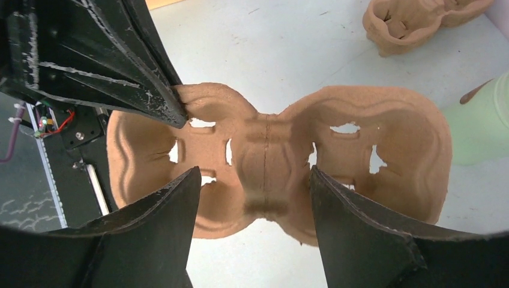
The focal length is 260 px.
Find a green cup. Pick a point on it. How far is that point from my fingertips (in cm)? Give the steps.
Where the fingertips would meet: at (253, 173), depth ≈ 14.9 cm
Green cup: at (478, 115), depth ≈ 34.1 cm
Ahead = object depth - fingertip depth = 34.1 - 14.9 = 19.2 cm
Right of the fingertips ≈ 29.7 cm
Down from the fingertips ≈ -5.5 cm
Straight-line distance = sqrt(ahead^2 + right^2 + down^2) = sqrt(19.2^2 + 29.7^2 + (-5.5)^2) = 35.8 cm
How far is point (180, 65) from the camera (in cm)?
50.1
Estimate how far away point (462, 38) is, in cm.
48.6
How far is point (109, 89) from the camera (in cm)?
14.7
